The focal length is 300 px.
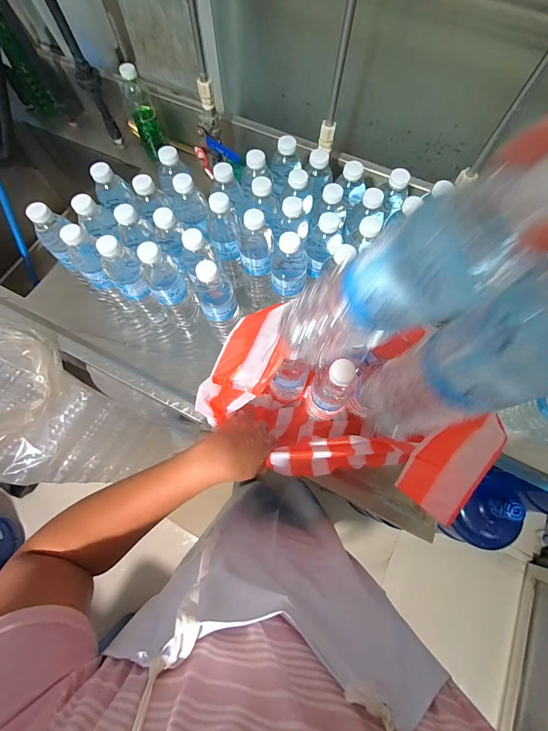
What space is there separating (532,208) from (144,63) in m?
1.11

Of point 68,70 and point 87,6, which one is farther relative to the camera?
point 68,70

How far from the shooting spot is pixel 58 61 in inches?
30.08

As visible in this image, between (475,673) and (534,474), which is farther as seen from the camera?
(475,673)

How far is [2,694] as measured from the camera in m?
0.18

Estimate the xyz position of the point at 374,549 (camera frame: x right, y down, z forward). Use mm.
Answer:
(418, 770, 1253)

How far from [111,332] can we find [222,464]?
0.41m

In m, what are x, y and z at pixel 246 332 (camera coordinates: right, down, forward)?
(-0.032, -0.038, 0.347)

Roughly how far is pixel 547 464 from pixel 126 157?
1.23m

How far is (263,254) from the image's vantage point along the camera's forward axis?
0.50 metres

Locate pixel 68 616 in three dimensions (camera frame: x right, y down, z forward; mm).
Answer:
(-170, 207, 248)

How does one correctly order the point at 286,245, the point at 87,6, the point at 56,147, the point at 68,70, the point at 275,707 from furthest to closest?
the point at 56,147 → the point at 68,70 → the point at 87,6 → the point at 286,245 → the point at 275,707

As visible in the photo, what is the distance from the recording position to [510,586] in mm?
1234

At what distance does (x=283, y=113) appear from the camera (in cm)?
67.2

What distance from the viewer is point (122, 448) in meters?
0.89

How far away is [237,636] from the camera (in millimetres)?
215

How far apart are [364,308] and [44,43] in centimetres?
139.7

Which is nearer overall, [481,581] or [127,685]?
[127,685]

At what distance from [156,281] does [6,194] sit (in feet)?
2.67

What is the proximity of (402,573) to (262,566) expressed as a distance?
1.73m

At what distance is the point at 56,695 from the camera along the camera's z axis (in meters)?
0.18

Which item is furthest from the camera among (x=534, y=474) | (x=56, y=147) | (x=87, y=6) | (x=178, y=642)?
(x=56, y=147)

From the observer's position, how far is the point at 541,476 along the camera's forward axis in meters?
0.57
